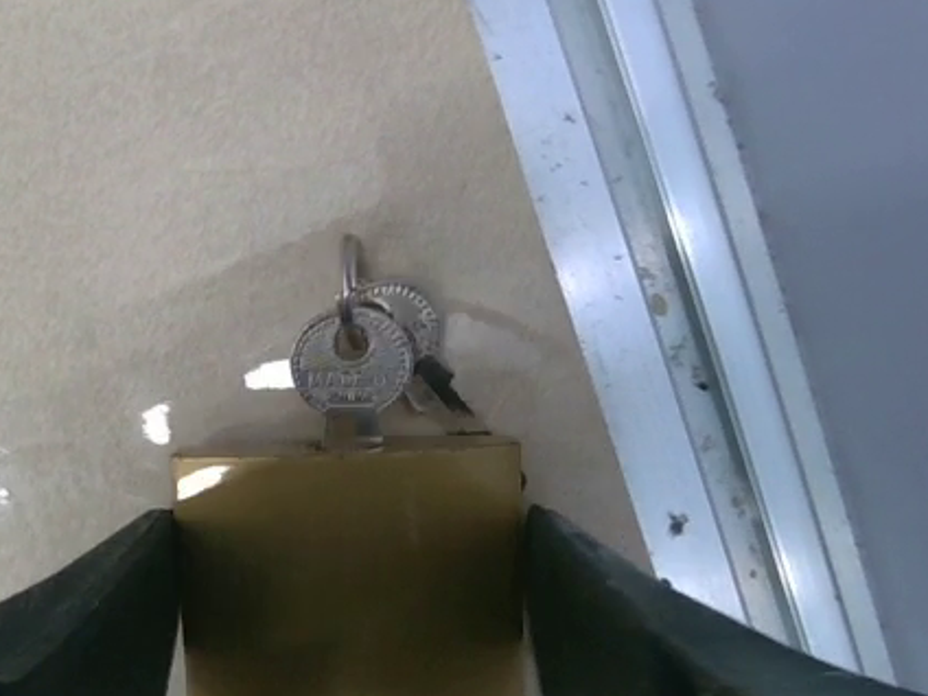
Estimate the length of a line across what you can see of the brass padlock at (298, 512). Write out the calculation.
Physical size ≈ 5.5 cm
Opposite edges: (176, 512), (522, 512)
Size in the image = 522 - 176 = 346 px
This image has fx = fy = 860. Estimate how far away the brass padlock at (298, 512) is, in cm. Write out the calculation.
Distance from the camera = focal length × physical size / size in the image = 860 × 5.5 / 346 = 13.7 cm
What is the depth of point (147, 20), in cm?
14.5
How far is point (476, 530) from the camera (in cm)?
13.7
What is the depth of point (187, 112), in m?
0.146
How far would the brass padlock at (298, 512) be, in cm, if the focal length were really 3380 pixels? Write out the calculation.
Distance from the camera = focal length × physical size / size in the image = 3380 × 5.5 / 346 = 53.7 cm
